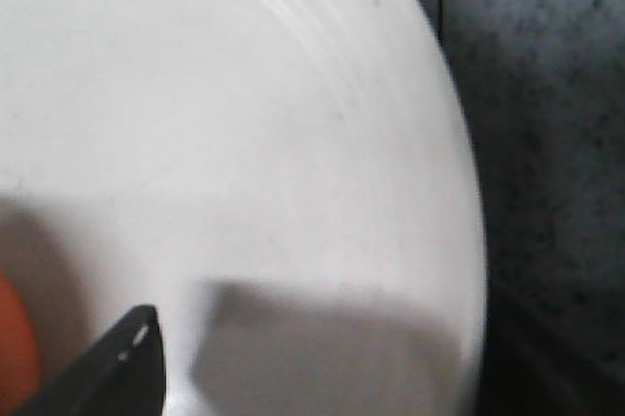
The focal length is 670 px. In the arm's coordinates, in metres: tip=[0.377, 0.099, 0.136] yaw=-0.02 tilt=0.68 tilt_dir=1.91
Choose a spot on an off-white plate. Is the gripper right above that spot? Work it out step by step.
Off-white plate: pixel (165, 87)
Going straight down, the gripper lands at: (344, 349)
Gap right in the image ~ -0.039 m
Gap up in the image ~ 0.057 m
Image right, in the arm's axes = (cos(yaw), sin(yaw)) = (cos(-0.02), sin(-0.02)) = (1.000, -0.020)
Image up, in the arm's axes = (-sin(yaw), cos(yaw)) = (0.020, 1.000)
Move = gap right * image right + gap up * image up = -0.039 * (1.000, -0.020) + 0.057 * (0.020, 1.000) = (-0.038, 0.058) m
New position = tip + move = (0.377, 0.099) + (-0.038, 0.058) = (0.339, 0.157) m
Length of the move = sqrt((-0.038)**2 + 0.058**2) = 0.069 m
Lined up (within 0.02 m)? 0.069 >= 0.02, so no
